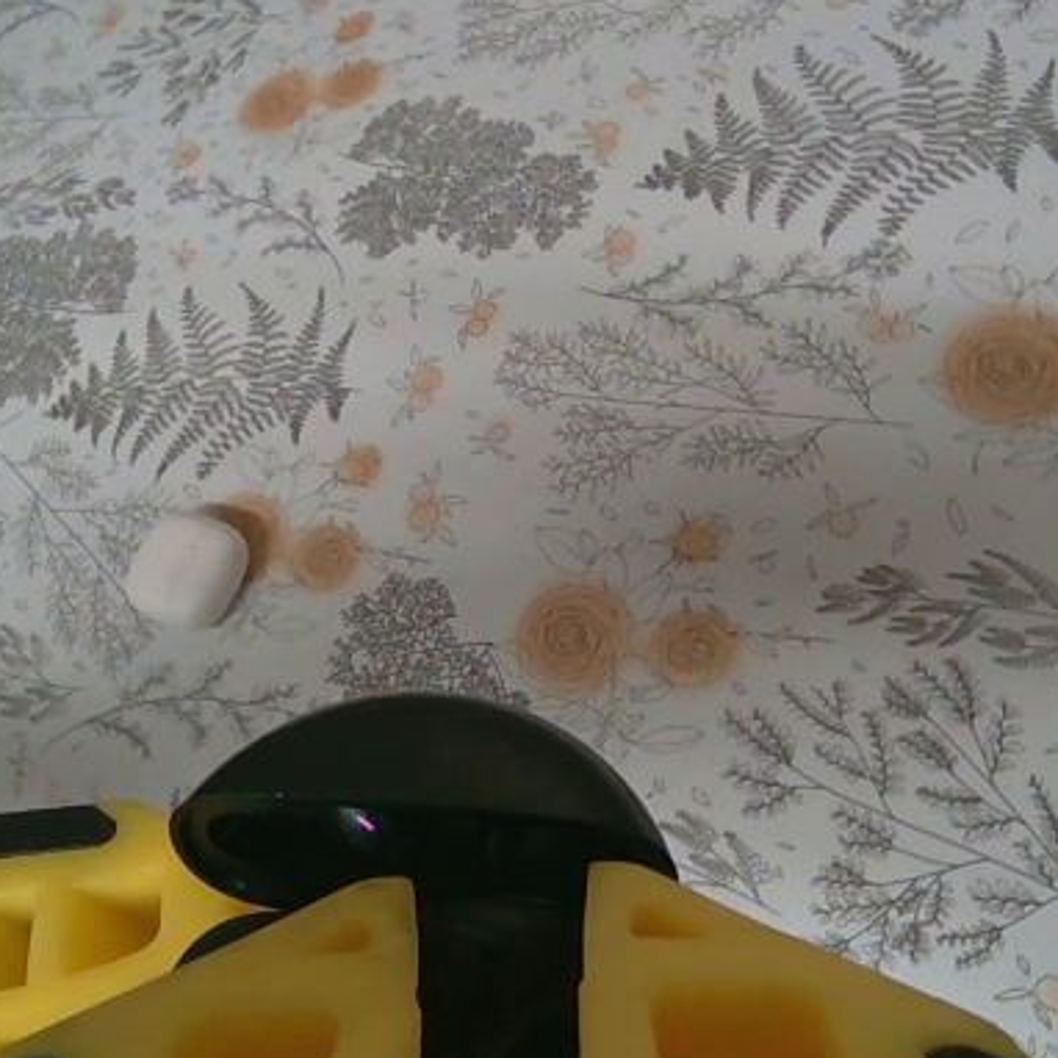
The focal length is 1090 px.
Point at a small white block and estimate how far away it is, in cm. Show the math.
Pixel: (189, 563)
Opposite edges: (161, 622), (213, 518)
Apparent size = √((213 − 161)² + (622 − 518)²) = 116 px
Actual size ≈ 4.5 cm
Depth = focal length × actual size ÷ apparent size = 1090 × 4.5 ÷ 116 = 42.3 cm
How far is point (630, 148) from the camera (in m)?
0.454
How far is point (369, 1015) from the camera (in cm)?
6.8
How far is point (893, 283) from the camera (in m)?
0.388
